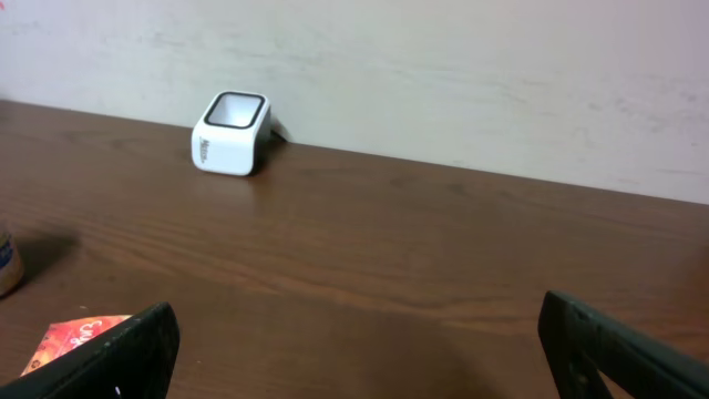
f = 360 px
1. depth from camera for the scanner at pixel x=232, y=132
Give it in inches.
Looks like 18.8 in.
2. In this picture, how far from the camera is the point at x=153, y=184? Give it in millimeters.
About 460 mm from the camera.
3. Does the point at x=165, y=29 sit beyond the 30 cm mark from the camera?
yes
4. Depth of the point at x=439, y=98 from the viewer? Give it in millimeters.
It's about 545 mm away.
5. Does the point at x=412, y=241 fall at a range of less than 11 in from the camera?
no
